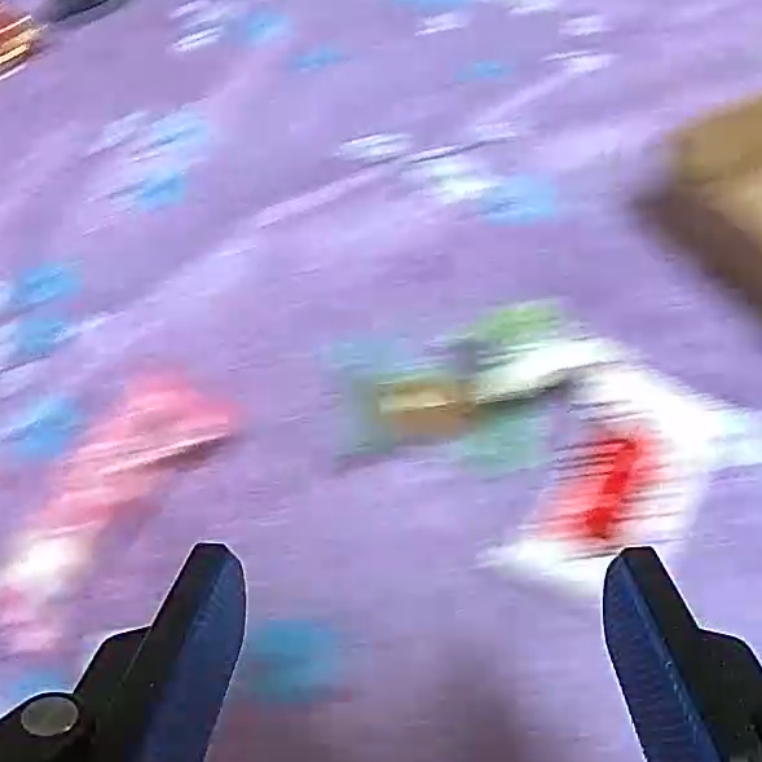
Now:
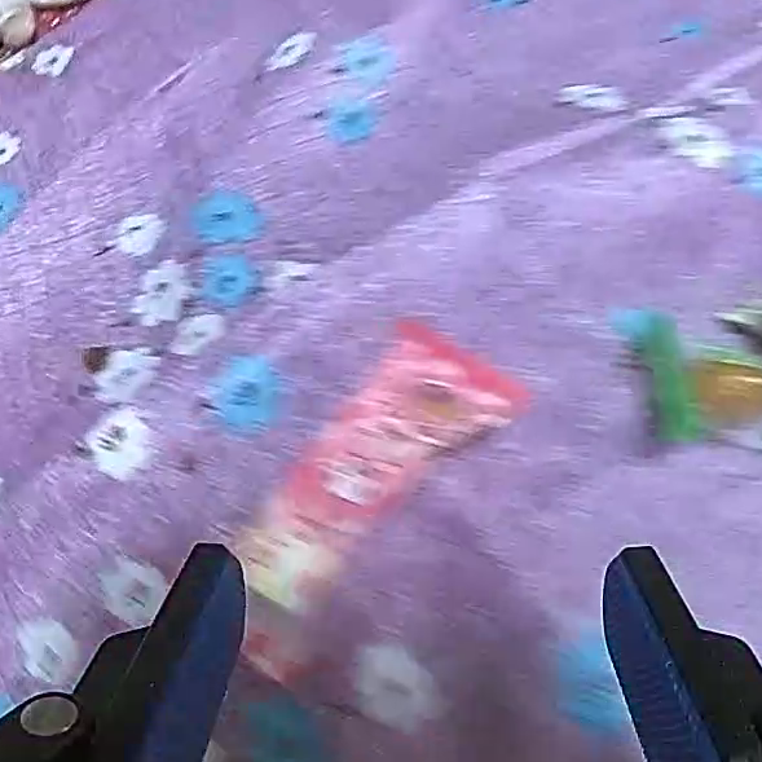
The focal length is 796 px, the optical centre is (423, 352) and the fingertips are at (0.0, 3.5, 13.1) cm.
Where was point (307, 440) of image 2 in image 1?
[67, 464]
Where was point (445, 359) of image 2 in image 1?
[173, 392]
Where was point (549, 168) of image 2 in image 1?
[312, 216]
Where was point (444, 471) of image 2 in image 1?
[169, 487]
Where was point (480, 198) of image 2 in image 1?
[242, 250]
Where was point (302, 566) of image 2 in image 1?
[45, 569]
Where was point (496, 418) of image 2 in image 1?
[205, 441]
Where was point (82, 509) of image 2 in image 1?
out of view
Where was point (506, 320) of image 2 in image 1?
[243, 356]
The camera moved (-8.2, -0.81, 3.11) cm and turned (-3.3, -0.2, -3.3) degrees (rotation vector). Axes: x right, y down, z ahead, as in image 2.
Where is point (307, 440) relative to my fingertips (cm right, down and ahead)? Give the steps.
In image 1: (67, 464)
Lens distortion: too large to triangulate
Depth ~ 21.5 cm
Right of the camera = (x - centre x) * depth / focal length = (307 - 423) * 21.5 / 796 = -3.1 cm
Down from the camera = (y - centre y) * depth / focal length = (440 - 352) * 21.5 / 796 = 2.4 cm
From the fingertips = (right, down, depth) - fingertips = (-3.1, 2.4, 21.5) - (0.0, 3.5, 13.1) = (-3.1, -1.1, 8.4) cm
Between the fingers? no
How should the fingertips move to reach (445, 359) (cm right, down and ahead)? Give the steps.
In image 1: (173, 392)
Lens distortion: small
Corrected for the turn = (173, 392) rotated by (3.3, 0.2, 3.3) degrees = (176, 332)
Parallax in x = 176 - 445 = -269 px
Pixels from centre = 176 - 423 = -247 px
Depth = (focal length * move right - pixels from centre * move ahead) / parallax = (796 * (-8.2) - (-247) * 3.11) / (-269) = (-6527.2 - (-768.17)) / (-269) = -5759.03 / (-269) = 21.4 cm
Right of the camera = (x - centre x) * depth / focal length = (445 - 423) * 21.4 / 796 = 0.6 cm
Down from the camera = (y - centre y) * depth / focal length = (359 - 352) * 21.4 / 796 = 0.2 cm
From the fingertips = (right, down, depth) - fingertips = (0.6, 0.2, 21.4) - (0.0, 3.5, 13.1) = (0.6, -3.3, 8.3) cm
Between the fingers? no
